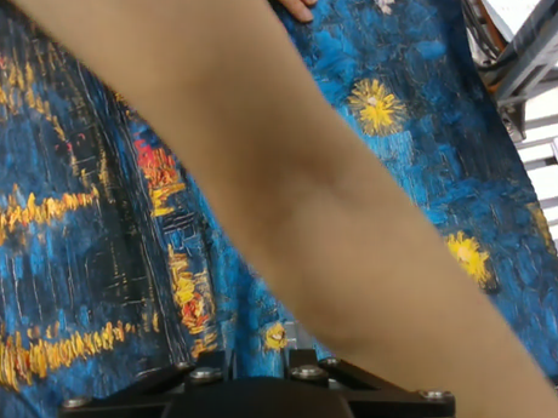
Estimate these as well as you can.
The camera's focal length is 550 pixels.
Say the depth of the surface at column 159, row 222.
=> I'd say 0.541 m.
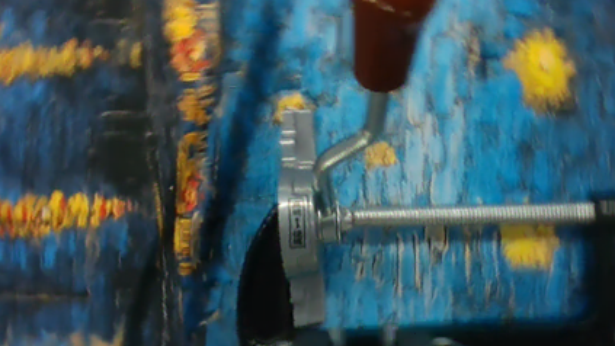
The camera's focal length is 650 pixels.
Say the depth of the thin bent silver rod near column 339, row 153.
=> I'd say 0.371 m.
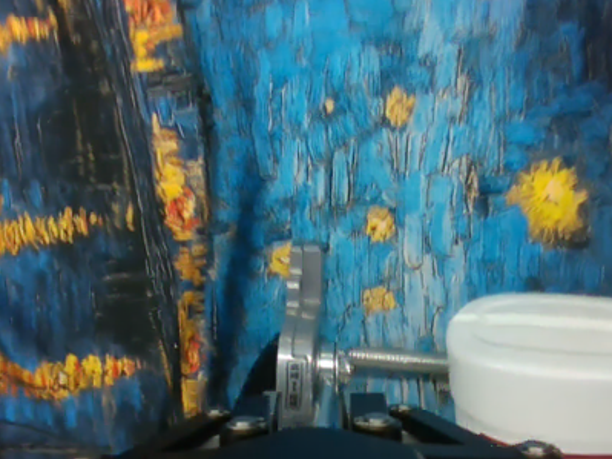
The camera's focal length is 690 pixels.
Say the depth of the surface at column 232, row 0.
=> I'd say 0.468 m.
